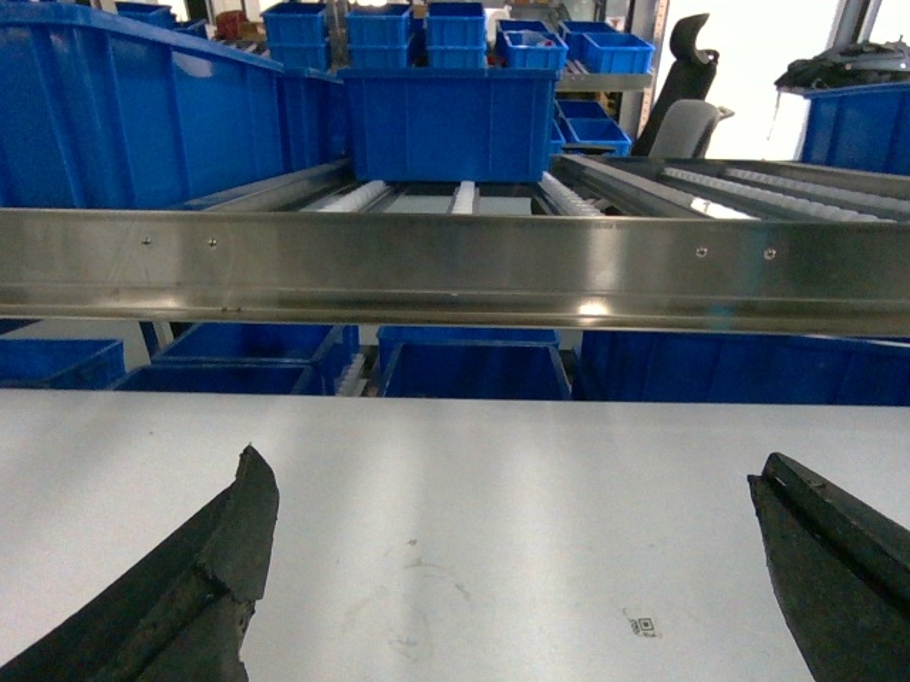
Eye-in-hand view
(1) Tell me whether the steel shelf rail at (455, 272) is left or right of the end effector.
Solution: left
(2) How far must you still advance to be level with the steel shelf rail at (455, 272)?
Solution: 15.3 in
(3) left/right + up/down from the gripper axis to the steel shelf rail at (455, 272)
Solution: left 0.7 in; down 4.8 in
